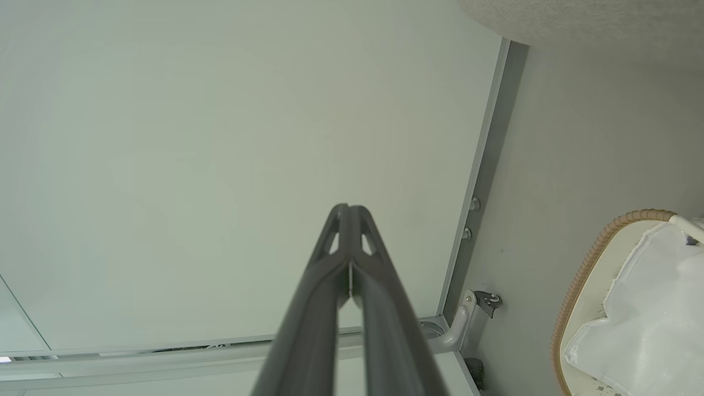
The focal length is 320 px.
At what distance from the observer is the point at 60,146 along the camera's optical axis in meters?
0.56

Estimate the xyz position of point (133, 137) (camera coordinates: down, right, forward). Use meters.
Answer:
(-0.117, -0.417, 0.582)

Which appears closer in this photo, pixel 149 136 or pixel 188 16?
pixel 188 16

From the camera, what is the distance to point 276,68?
1.870 ft

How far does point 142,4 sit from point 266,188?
37.3cm

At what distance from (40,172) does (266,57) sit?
0.50m

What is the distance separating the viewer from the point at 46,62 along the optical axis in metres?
0.50

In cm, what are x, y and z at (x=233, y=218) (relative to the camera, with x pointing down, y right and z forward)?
(4.6, -26.8, 69.8)

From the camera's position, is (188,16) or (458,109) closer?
(188,16)

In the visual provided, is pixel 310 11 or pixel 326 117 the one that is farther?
pixel 326 117

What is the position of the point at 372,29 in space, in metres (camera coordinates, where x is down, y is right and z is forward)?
(-0.295, 0.036, 0.563)

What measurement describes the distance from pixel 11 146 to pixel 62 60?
0.682ft

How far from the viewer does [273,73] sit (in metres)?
0.57

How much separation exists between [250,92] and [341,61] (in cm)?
17.6

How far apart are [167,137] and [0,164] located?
329 mm

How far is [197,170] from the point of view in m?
0.63

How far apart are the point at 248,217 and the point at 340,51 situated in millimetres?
395

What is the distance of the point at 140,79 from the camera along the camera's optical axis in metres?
0.54

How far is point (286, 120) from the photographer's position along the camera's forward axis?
0.61 m

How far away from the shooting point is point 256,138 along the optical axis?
0.62m

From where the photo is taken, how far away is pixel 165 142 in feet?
1.96
